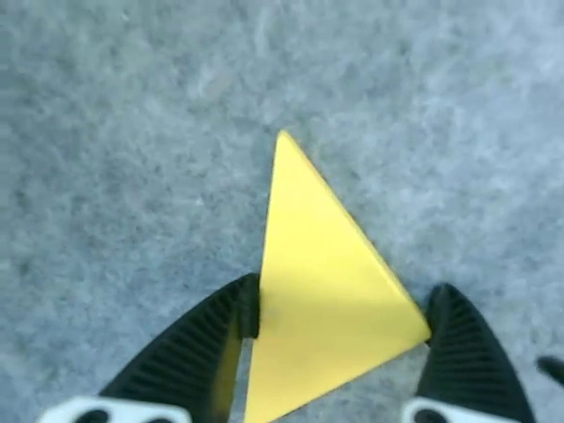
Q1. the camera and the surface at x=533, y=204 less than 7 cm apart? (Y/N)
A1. N.

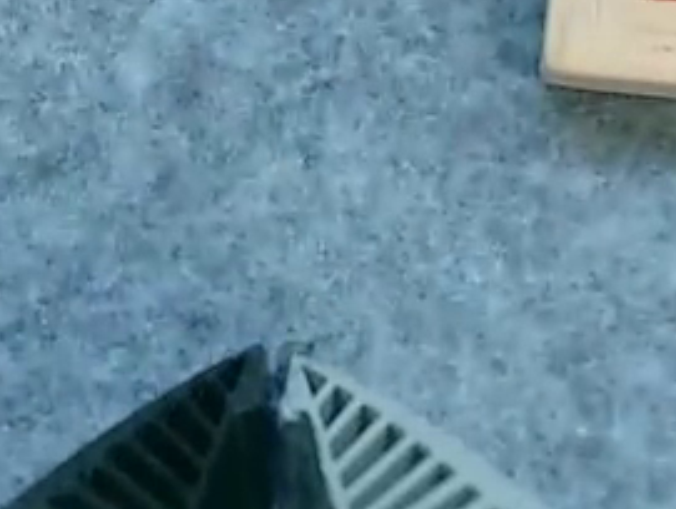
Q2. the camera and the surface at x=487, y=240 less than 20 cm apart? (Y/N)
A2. Y.

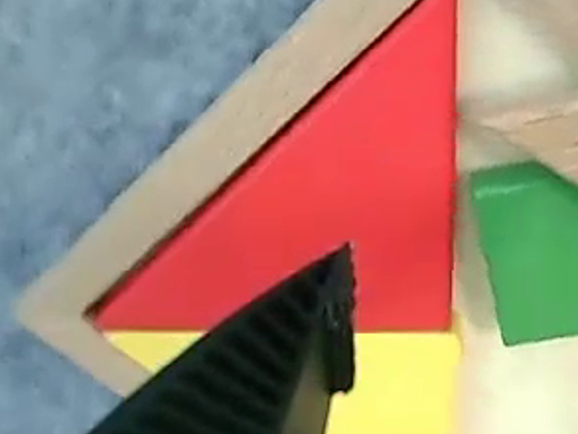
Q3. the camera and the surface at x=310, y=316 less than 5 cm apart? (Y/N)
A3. N.

